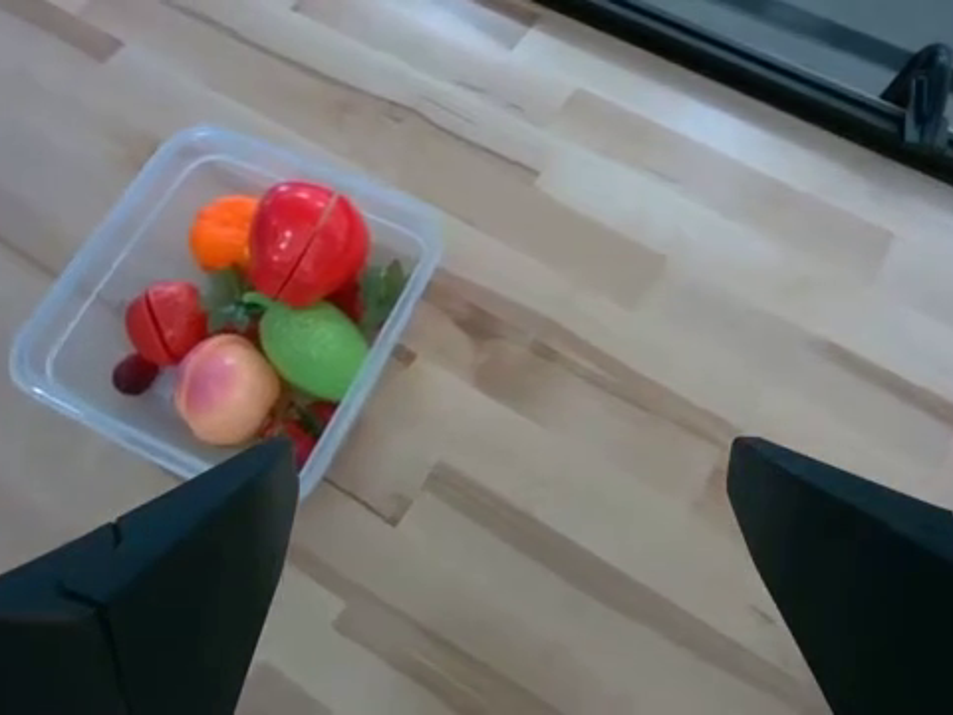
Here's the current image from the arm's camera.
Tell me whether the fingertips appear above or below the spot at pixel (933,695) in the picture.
above
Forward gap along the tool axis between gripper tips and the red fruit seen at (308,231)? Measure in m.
0.214 meters
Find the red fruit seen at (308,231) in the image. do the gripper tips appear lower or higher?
lower
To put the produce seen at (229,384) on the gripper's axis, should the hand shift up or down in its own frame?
down
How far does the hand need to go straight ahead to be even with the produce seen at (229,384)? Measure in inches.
8.0 inches
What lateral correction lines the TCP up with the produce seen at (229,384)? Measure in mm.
left: 133 millimeters
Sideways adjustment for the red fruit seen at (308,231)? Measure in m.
left: 0.090 meters
